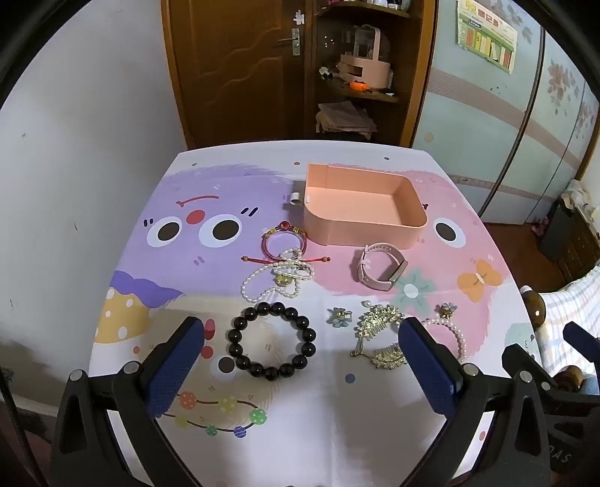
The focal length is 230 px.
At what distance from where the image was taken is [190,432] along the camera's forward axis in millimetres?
164

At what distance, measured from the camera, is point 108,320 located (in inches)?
9.04

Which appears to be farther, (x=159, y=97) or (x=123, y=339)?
(x=159, y=97)

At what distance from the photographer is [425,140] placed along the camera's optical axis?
85.5 cm

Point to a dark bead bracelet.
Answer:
(271, 344)

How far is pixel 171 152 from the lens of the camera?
1.216 m

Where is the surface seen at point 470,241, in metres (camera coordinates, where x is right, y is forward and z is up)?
(0.303, 0.323, 0.022)

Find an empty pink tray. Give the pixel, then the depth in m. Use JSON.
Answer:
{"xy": [416, 215], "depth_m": 0.312}

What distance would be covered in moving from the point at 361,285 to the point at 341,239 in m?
0.067

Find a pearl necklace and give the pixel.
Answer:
(277, 279)

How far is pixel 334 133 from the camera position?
3.627 feet

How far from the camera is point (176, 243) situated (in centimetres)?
31.3

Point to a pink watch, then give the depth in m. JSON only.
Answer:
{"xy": [379, 268], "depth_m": 0.290}

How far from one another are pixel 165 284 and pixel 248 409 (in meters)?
0.191

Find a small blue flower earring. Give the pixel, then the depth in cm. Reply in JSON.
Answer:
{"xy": [337, 317], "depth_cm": 24.9}

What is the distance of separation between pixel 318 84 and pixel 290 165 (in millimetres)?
1147

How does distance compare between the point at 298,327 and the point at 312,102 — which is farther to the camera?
the point at 312,102

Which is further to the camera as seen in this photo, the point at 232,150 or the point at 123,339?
the point at 232,150

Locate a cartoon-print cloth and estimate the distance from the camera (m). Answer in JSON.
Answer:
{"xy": [210, 224], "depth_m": 0.336}

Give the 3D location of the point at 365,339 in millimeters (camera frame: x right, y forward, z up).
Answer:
(73, 233, -93)

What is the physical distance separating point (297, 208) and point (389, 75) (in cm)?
93.0

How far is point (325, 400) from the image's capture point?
0.193 m

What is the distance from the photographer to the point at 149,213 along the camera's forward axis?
0.358m
